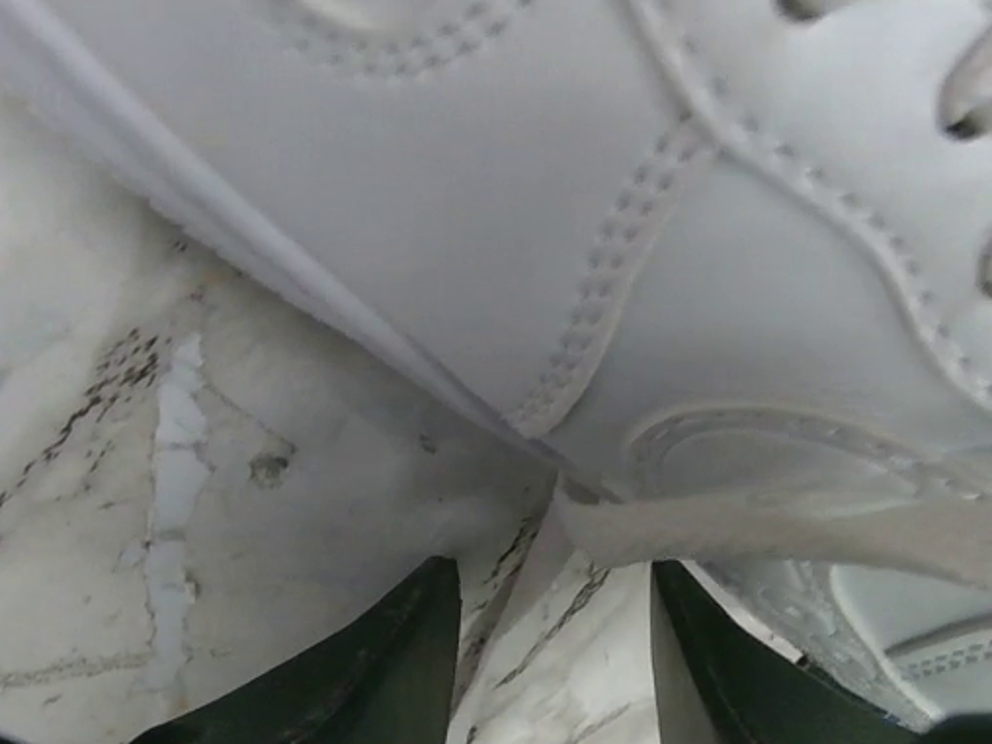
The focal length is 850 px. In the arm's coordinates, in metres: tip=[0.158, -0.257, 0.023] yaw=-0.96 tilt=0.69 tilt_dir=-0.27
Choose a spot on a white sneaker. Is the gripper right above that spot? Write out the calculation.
White sneaker: pixel (819, 248)
Spot straight below the gripper: (518, 543)
Offset right in the picture ≈ -0.011 m, ignoring height (the point only appears right of the landing spot because of the viewpoint)
Offset up in the picture ≈ 0.068 m
Picture right, in the arm's axes = (cos(yaw), sin(yaw)) = (cos(-0.96), sin(-0.96)) = (0.574, -0.819)
Picture up, in the arm's axes = (-sin(yaw), cos(yaw)) = (0.819, 0.574)
Move = offset right × picture right + offset up × picture up = -0.011 × (0.574, -0.819) + 0.068 × (0.819, 0.574) = (0.049, 0.048) m
Target = tip + move = (0.158, -0.257) + (0.049, 0.048) = (0.207, -0.209) m
Distance to move = √(0.049² + 0.048²) = 0.069 m
Lined up (within 0.02 m)? 0.069 ≥ 0.02, so no
